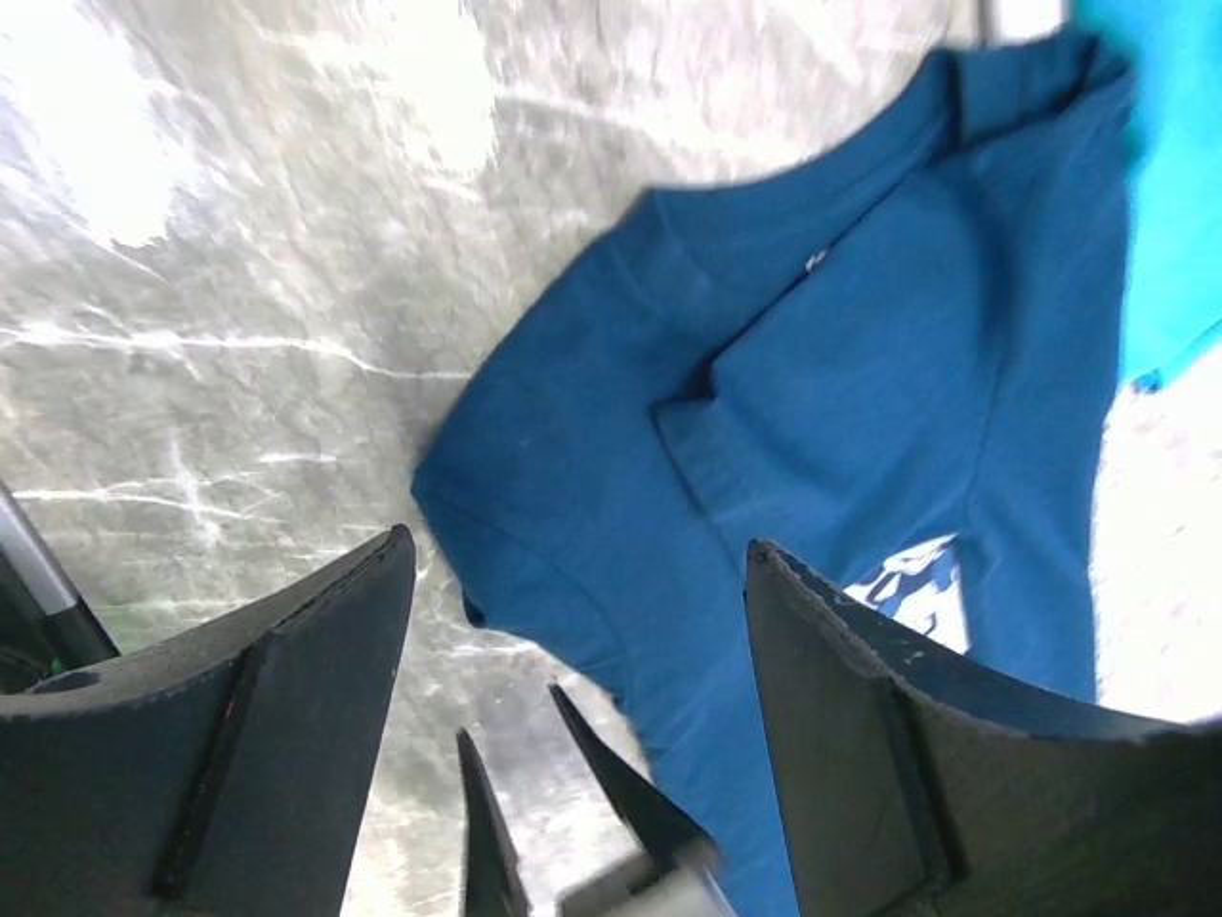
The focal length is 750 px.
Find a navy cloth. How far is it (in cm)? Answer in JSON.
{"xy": [846, 358], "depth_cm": 34.2}
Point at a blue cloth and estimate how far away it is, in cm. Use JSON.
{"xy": [1173, 37], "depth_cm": 27.9}
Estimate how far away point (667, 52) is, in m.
0.269
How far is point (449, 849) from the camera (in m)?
0.398
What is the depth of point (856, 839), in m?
0.084
